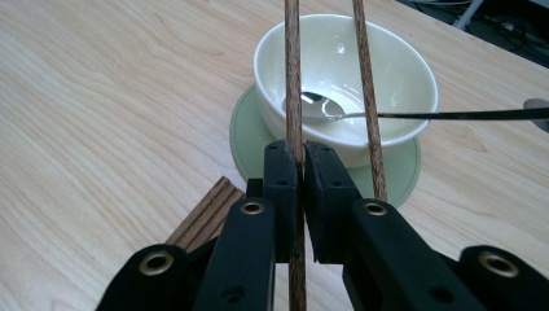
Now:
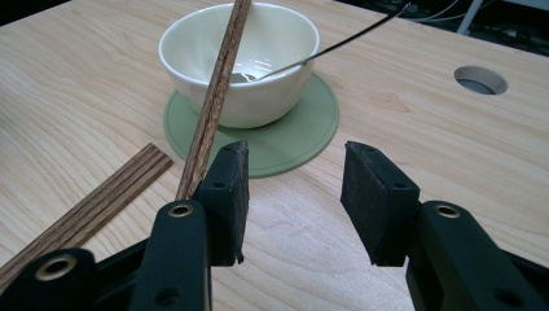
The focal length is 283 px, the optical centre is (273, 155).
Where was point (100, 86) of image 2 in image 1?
[143, 88]
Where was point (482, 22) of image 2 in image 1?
[483, 11]
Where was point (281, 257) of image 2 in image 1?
out of view
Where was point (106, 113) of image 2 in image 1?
[159, 128]
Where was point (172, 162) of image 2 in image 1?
hidden
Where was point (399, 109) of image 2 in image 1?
[476, 148]
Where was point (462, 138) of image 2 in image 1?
[542, 187]
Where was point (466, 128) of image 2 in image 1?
[545, 176]
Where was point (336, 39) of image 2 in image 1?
hidden
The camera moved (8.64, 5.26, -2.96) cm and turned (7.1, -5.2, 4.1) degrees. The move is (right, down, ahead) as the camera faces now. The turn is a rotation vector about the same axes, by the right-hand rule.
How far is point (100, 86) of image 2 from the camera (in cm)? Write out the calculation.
Match in image 1: (143, 88)
Lens distortion: small
Corrected for the turn = (143, 88) rotated by (-7.1, 5.2, -4.1) degrees = (172, 134)
Shift in x = 172 - 100 = 72 px
Pixels from centre = 172 - 273 = -101 px
Depth = (focal length * move right - pixels from centre * move ahead) / shift = (283 * 8.64 - (-101) * (-2.96)) / 72 = (2445.12 - 298.96) / 72 = 2146.16 / 72 = 29.8 cm
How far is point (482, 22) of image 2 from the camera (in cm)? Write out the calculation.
Match in image 1: (483, 11)
Lens distortion: small
Corrected for the turn = (483, 11) rotated by (-7.1, 5.2, -4.1) degrees = (502, 29)
Shift in x = 502 - 482 = 20 px
Pixels from centre = 502 - 273 = 229 px
Depth = (focal length * move right - pixels from centre * move ahead) / shift = (283 * 8.64 - 229 * (-2.96)) / 20 = (2445.12 - (-677.84)) / 20 = 3122.96 / 20 = 156.1 cm
